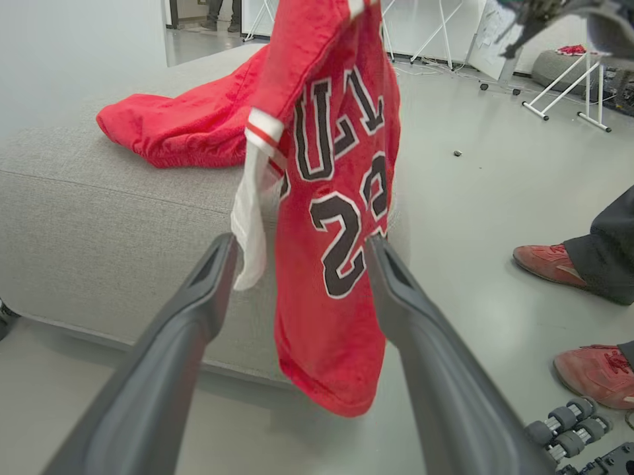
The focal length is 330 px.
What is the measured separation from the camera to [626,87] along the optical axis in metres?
2.513

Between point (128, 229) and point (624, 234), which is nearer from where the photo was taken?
point (128, 229)

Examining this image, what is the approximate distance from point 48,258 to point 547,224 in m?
1.228

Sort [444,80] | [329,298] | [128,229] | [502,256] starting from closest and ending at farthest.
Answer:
[329,298], [128,229], [502,256], [444,80]

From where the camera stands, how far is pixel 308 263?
245mm

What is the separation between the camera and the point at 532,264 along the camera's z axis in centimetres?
80.7

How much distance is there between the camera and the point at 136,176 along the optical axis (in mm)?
323

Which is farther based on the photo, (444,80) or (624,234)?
(444,80)

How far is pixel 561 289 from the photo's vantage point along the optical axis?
798mm

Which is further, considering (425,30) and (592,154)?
(425,30)

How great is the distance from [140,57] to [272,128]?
111.7 centimetres

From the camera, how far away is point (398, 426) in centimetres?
49.5

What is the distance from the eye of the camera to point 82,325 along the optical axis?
1.307 ft

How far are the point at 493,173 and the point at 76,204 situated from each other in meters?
1.386

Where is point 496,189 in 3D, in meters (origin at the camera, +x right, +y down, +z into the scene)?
(0.638, -0.172, 1.191)

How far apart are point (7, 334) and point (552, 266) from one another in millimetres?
1114

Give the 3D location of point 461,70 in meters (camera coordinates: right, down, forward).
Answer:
(1.449, -1.679, 3.281)

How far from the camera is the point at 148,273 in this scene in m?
0.327

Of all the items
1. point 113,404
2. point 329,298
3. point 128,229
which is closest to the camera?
point 113,404

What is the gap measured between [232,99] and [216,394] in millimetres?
420

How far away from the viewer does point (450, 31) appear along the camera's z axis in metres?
3.293

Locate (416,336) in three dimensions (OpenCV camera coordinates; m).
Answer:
(0.023, 0.023, 0.077)

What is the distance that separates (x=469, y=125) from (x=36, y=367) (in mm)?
2017
